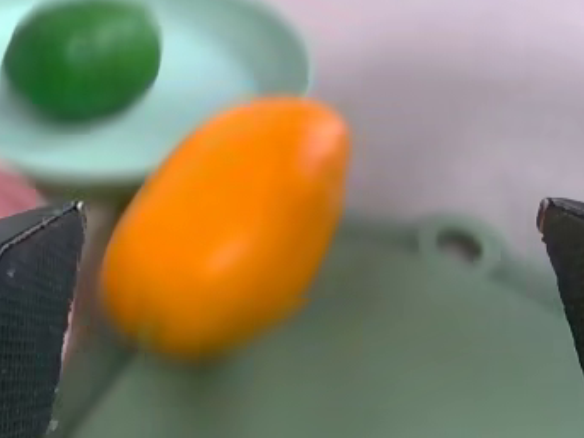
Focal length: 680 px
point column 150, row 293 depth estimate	186 mm
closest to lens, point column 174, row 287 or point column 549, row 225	point column 549, row 225
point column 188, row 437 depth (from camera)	199 mm
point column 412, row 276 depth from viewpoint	257 mm
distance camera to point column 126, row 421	200 mm
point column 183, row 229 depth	196 mm
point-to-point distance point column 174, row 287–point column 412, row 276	105 mm
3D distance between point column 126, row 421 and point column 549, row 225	144 mm
